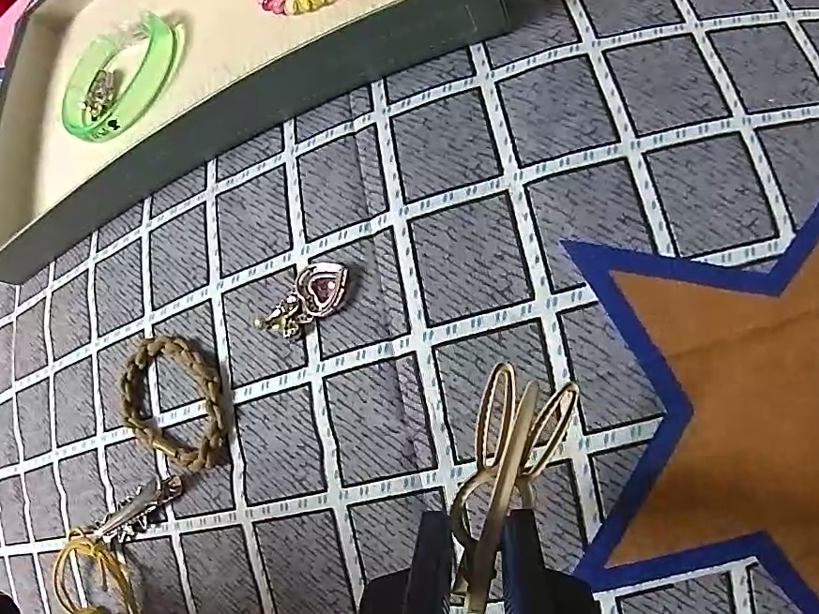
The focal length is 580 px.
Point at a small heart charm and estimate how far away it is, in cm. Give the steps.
Pixel: (314, 295)
Edges: (277, 334), (341, 264)
Span in pixels = √((341 − 277)² + (334 − 264)²) = 95 px
True span ≈ 3.2 cm
Distance from the camera = focal length × true span ÷ span in pixels = 580 × 3.2 ÷ 95 = 19.5 cm
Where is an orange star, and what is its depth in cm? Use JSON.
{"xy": [797, 412], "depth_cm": 14.6}
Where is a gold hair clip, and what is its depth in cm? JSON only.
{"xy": [511, 445], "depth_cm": 12.9}
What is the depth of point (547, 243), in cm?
16.9
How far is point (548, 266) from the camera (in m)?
0.168
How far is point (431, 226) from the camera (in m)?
0.178
